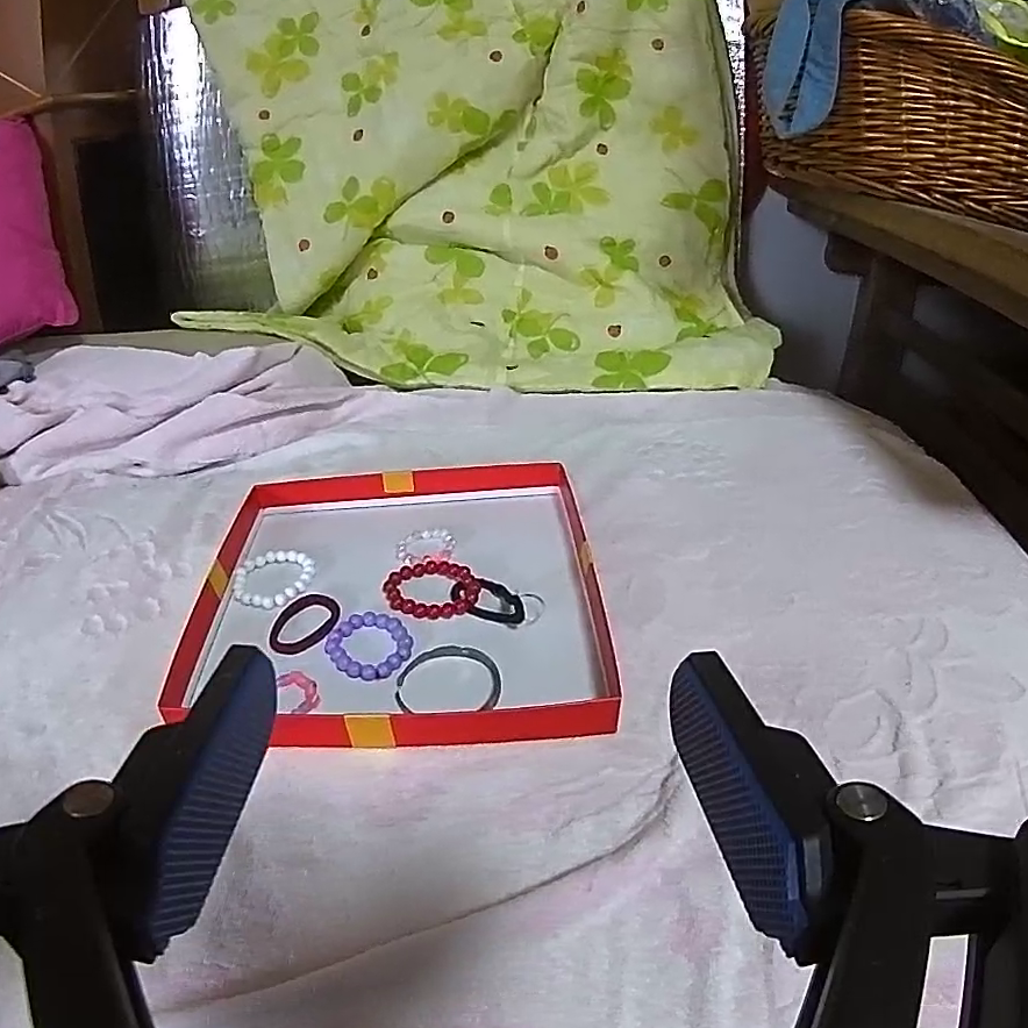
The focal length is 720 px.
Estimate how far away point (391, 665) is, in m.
0.426
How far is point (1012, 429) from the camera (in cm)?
79.1
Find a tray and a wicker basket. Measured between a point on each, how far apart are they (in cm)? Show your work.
Tray: pixel (515, 521), depth ≈ 56.6 cm
Wicker basket: pixel (935, 116), depth ≈ 57.8 cm
Difference in the image plane ≈ 62.7 cm
Depth difference = 57.8 − 56.6 = 1.2 cm
Total distance = √(difference in the image plane² + depth difference²) = √(62.7² + 1.2²) = 62.7 cm
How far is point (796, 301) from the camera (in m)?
1.125
